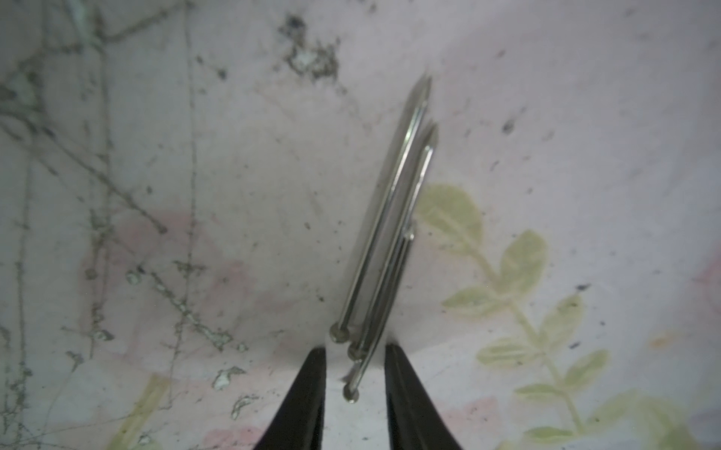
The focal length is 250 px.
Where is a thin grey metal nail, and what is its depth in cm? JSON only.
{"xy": [417, 105], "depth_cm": 5.7}
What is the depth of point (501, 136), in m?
0.061
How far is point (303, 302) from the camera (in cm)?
8.3
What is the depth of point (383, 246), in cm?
7.4
